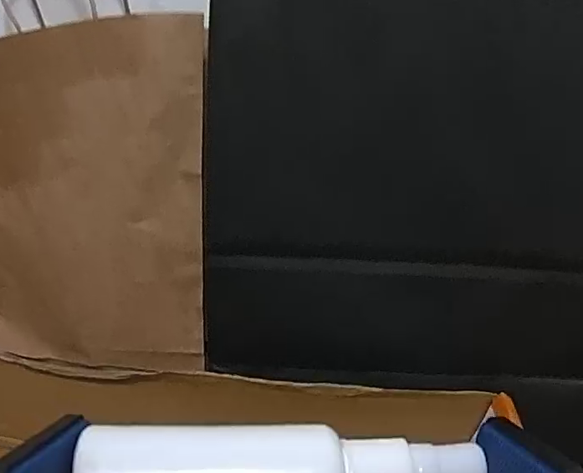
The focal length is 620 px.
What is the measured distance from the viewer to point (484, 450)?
0.429 ft

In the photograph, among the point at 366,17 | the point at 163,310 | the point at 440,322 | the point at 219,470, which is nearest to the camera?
the point at 219,470

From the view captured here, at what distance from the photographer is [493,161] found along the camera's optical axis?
12.28 inches

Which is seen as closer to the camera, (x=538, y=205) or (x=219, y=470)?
(x=219, y=470)

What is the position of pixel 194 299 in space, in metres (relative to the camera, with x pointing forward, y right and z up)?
(0.392, -0.062, -0.040)

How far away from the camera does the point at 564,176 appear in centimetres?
30.6

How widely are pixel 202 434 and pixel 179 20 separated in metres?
0.317

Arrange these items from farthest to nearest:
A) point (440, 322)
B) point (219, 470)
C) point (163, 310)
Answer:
point (163, 310) → point (440, 322) → point (219, 470)

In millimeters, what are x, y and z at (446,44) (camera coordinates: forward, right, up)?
(304, 79, 100)

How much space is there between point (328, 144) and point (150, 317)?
0.539 feet

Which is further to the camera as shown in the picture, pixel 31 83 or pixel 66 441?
pixel 31 83

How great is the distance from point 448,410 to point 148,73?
0.882 ft

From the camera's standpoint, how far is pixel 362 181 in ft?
1.066

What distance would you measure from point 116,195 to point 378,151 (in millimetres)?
171

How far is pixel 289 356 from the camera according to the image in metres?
0.348

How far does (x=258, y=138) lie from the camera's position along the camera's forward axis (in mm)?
327

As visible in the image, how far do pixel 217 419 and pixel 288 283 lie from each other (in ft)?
0.278

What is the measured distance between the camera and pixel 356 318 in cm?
34.0

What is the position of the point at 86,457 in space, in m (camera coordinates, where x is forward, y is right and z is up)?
(0.110, -0.040, -0.042)

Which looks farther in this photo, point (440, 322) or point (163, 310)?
point (163, 310)

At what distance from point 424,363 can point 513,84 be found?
0.529ft

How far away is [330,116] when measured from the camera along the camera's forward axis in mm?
320

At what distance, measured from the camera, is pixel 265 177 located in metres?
0.330
